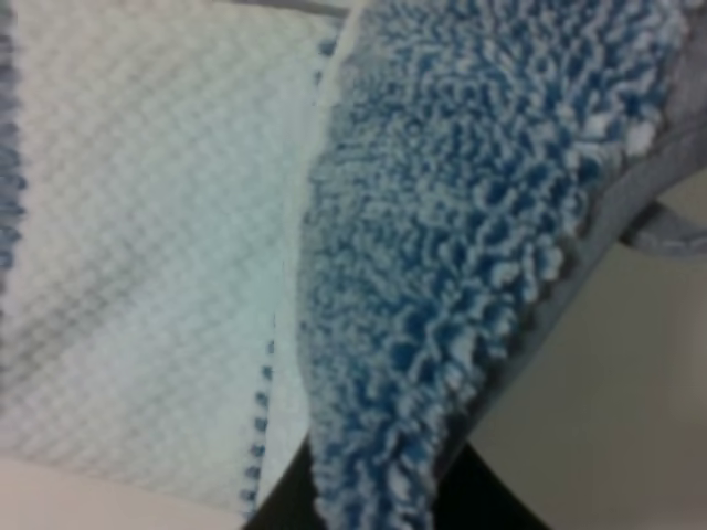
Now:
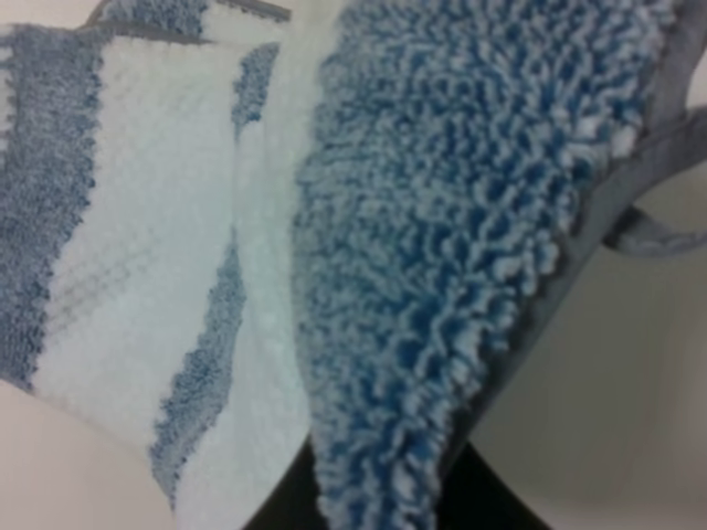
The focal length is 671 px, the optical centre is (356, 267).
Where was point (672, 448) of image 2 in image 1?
out of view
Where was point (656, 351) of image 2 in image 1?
out of view
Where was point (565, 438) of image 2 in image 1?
[638, 453]
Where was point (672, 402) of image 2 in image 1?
out of view
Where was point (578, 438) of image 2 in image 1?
[656, 452]
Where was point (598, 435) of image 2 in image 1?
[684, 446]
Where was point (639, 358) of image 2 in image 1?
out of view
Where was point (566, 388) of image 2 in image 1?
[635, 386]
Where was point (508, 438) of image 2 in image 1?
[561, 458]
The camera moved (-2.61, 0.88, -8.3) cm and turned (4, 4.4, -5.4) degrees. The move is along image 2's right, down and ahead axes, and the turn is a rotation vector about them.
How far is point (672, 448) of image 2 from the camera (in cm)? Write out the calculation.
Match in image 1: out of view, so can't triangulate
Estimated depth: about 32.2 cm
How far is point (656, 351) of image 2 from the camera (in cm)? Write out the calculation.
Match in image 1: out of view, so can't triangulate
Estimated depth: about 32.0 cm
